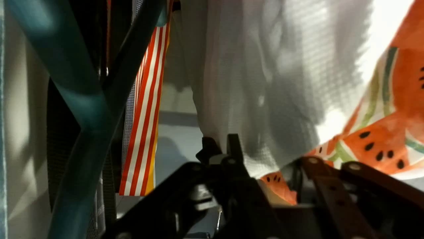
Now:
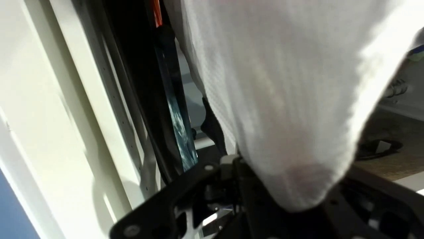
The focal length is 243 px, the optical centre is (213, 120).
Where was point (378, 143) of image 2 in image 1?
out of view
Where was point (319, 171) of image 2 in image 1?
moved
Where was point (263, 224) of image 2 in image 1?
on the gripper
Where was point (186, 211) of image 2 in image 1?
on the gripper
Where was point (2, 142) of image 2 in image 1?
out of view
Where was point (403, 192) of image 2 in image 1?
on the gripper
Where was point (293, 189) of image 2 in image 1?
on the gripper
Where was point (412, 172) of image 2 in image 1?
out of view
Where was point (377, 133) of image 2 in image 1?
out of view
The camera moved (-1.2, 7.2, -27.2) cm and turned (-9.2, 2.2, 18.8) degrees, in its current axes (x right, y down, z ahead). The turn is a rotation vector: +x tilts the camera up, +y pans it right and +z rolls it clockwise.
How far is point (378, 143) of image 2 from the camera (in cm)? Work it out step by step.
In image 1: out of view, so can't triangulate
Depth ≈ 64.8 cm
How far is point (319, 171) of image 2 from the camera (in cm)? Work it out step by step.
In image 1: it moved, so can't triangulate
Depth ≈ 9.4 cm
